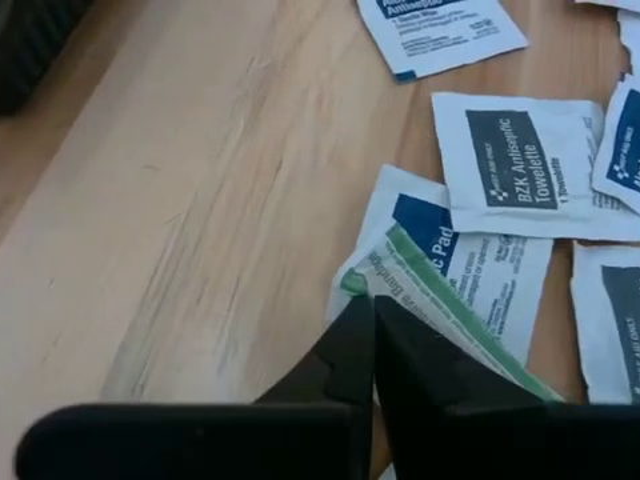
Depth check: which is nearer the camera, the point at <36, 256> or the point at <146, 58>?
the point at <36, 256>
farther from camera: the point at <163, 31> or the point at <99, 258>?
the point at <163, 31>
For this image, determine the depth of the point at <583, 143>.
4.6 inches
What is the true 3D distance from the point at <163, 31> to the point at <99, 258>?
2.9 inches
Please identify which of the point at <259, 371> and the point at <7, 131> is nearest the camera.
the point at <259, 371>
